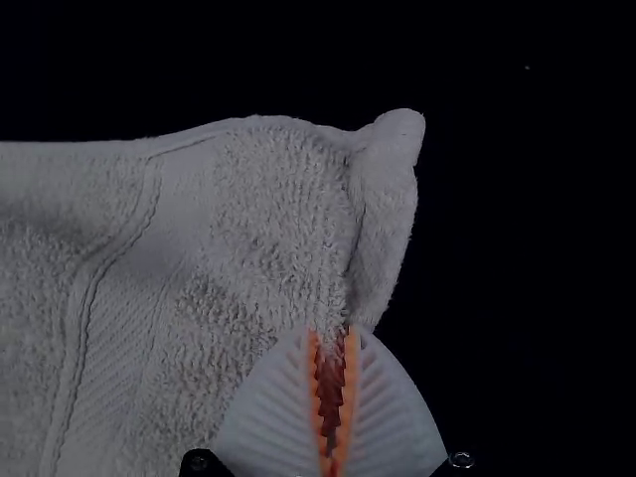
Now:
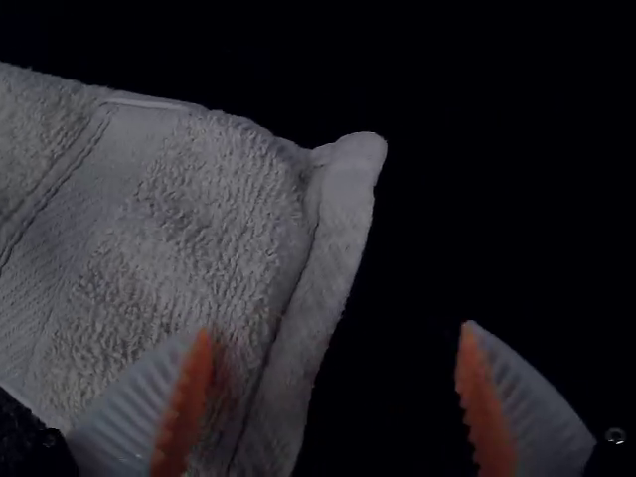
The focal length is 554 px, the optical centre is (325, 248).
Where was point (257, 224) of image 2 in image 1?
moved
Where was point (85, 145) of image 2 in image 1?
moved
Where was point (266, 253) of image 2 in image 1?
moved
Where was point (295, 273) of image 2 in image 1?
moved
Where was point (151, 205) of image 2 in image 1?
moved
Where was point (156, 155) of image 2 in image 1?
moved
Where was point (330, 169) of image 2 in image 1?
moved
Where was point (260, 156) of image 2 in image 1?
moved
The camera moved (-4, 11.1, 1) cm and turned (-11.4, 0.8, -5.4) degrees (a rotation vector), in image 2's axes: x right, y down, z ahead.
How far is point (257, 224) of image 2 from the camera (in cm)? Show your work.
Same point in image 1: it moved, so can't triangulate
Depth by eye ≈ 12.3 cm
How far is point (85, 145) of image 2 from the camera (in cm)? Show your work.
Same point in image 1: it moved, so can't triangulate
Depth by eye ≈ 13.3 cm
